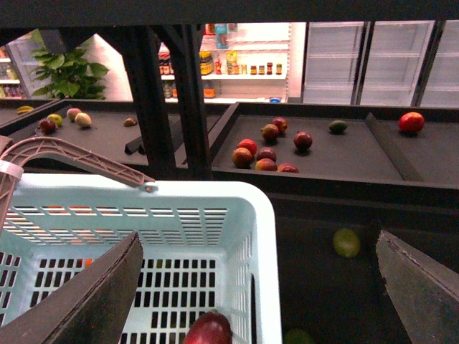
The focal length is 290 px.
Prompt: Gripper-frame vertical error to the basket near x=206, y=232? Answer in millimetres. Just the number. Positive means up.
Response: -201

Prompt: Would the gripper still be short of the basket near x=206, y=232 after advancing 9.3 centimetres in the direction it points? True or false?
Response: true

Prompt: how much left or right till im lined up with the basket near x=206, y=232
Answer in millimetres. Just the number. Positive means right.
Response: -42

